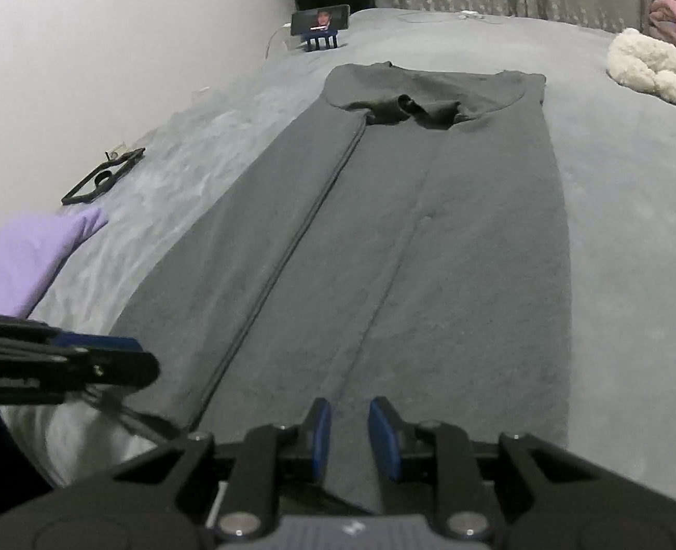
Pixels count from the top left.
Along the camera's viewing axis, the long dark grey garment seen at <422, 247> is 23.0 centimetres out.
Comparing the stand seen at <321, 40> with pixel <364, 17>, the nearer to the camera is the stand seen at <321, 40>.
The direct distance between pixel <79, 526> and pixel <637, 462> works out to 18.9 centimetres.
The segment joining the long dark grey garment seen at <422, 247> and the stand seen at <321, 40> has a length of 98.8 centimetres.
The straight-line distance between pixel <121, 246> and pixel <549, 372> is 33.5 centimetres.
